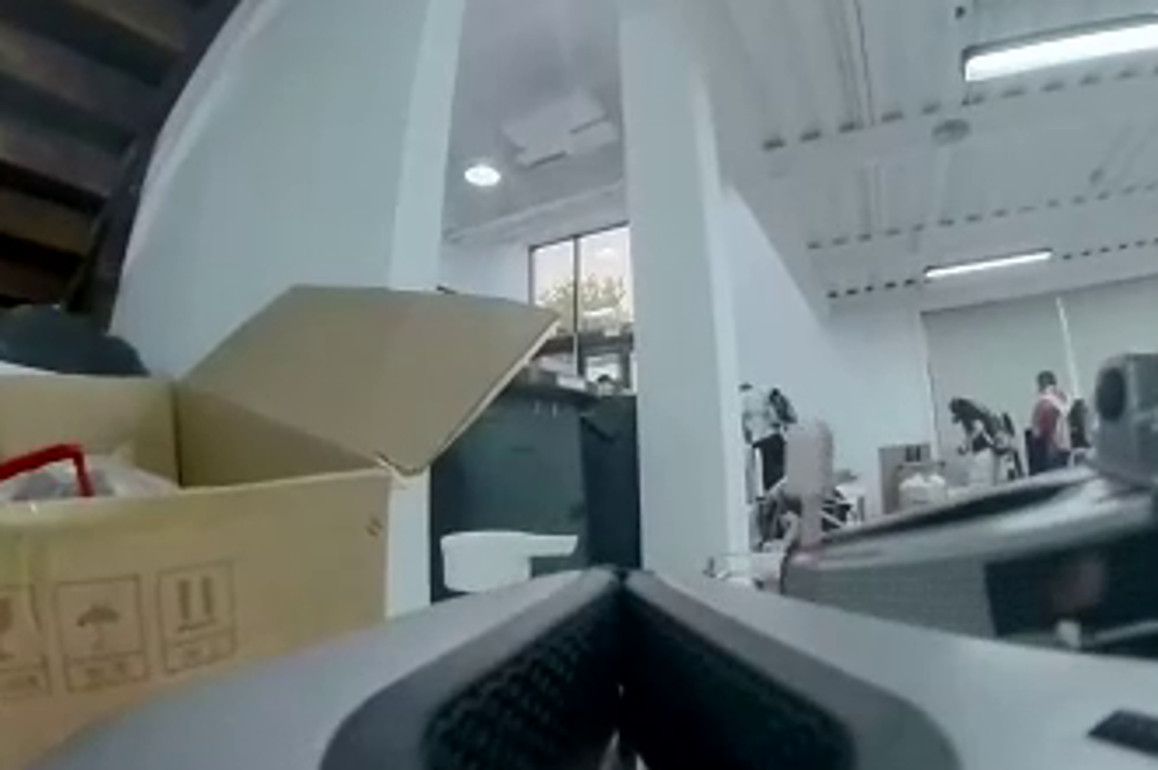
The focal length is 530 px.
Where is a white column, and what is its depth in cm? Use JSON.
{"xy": [687, 351], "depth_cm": 140.0}
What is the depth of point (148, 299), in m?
1.360
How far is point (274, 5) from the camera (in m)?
1.368
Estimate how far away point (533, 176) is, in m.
6.928
